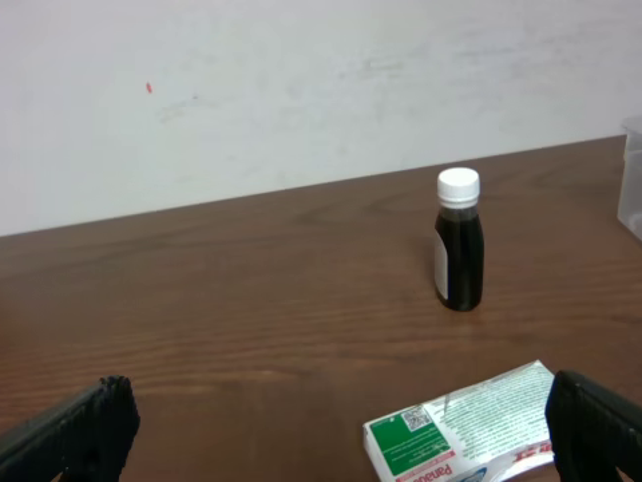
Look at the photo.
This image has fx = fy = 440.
what depth is the bottle at
Report lengths in centimetres. Roughly is fine. Just the number.
33
would the bottle be more than 5 centimeters across
Write 1 for yes and 0 for no.
0
